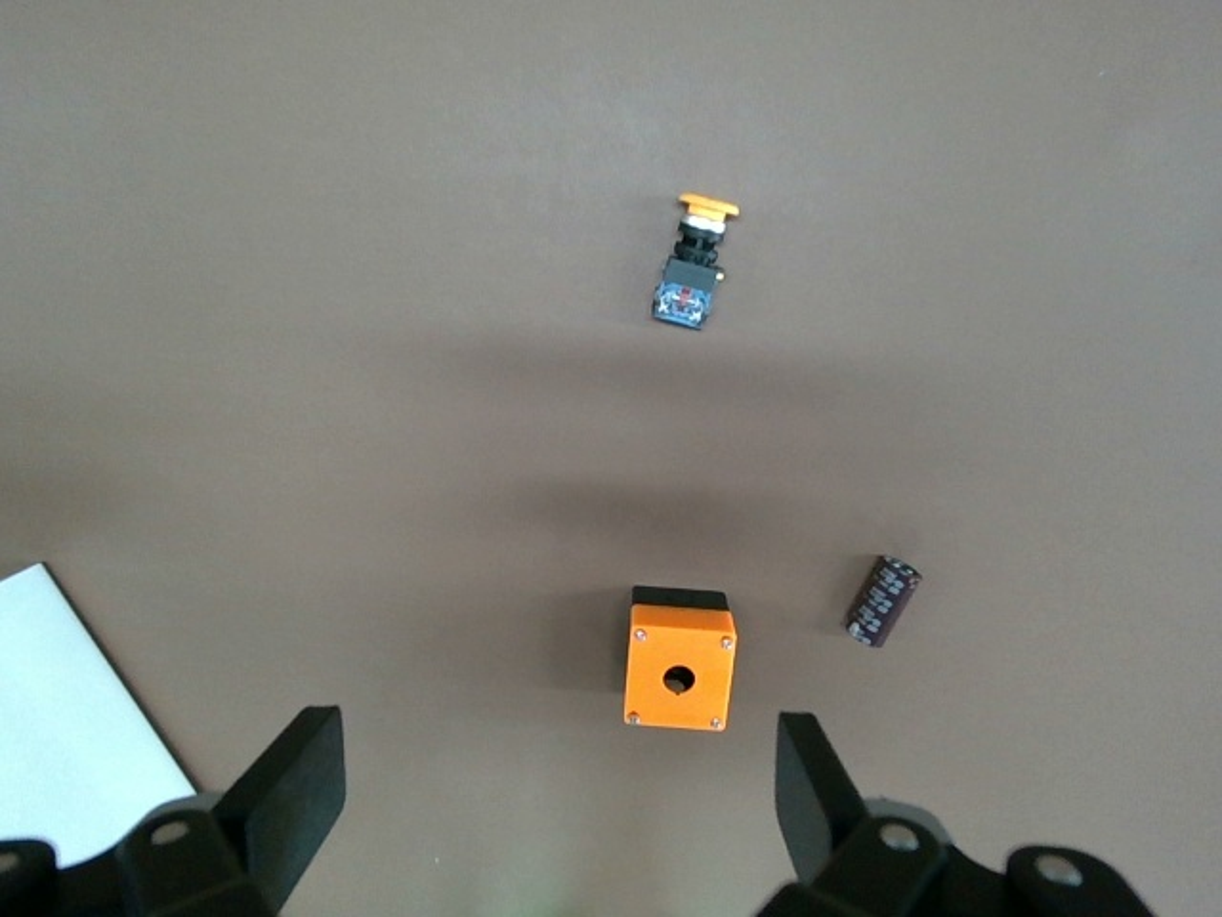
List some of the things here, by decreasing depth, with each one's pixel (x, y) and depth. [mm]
white board: [81, 763], 544 mm
black cylindrical capacitor: [890, 583], 527 mm
orange box with hole: [682, 642], 503 mm

